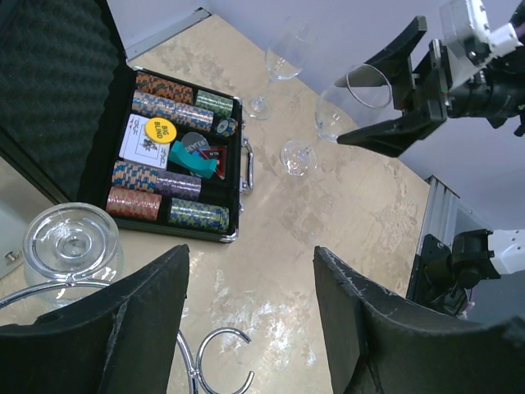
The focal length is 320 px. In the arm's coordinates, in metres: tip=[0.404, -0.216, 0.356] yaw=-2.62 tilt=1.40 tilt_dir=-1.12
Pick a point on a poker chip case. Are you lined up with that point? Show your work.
Poker chip case: at (68, 82)
Where the gripper would land if lowered vertically: (160, 342)
Error right in the picture ≈ -0.172 m
Error up in the picture ≈ 0.271 m
Picture right, in the arm's axes = (cos(yaw), sin(yaw)) = (cos(-2.62), sin(-2.62)) = (-0.867, -0.498)
Picture up, in the arm's axes = (-sin(yaw), cos(yaw)) = (0.498, -0.867)
Move = error right × picture right + error up × picture up = -0.172 × (-0.867, -0.498) + 0.271 × (0.498, -0.867) = (0.284, -0.149) m
New position = tip + move = (0.404, -0.216) + (0.284, -0.149) = (0.688, -0.365) m
Length of the move = √(0.284² + (-0.149)²) = 0.321 m
Lined up (within 0.02 m)? 0.321 ≥ 0.02, so no
